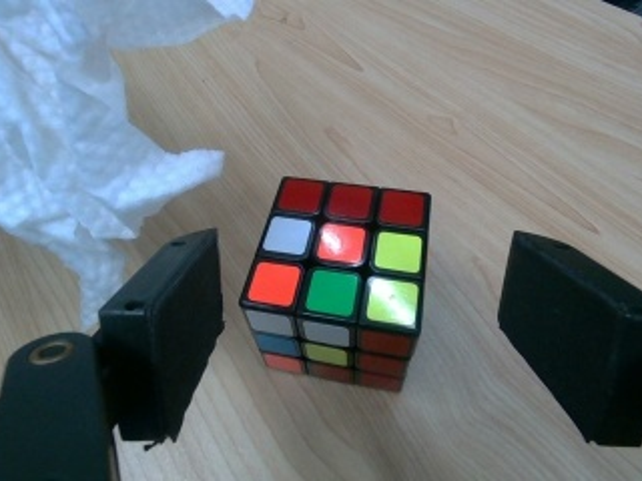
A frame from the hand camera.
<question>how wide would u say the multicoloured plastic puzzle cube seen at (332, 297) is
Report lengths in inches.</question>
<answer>Close to 2.1 in.</answer>
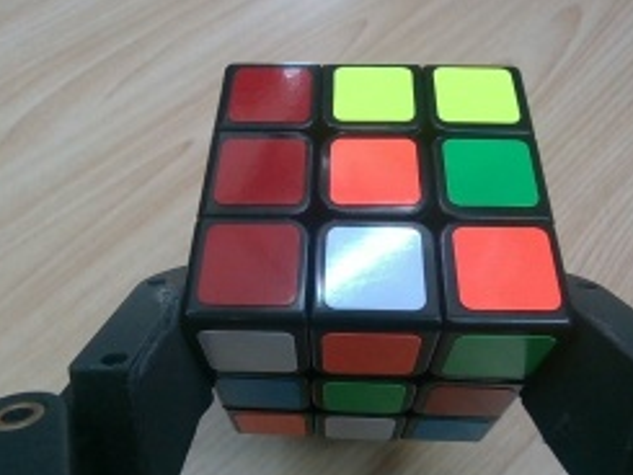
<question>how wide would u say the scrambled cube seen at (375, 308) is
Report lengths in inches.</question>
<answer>Close to 2.2 in.</answer>
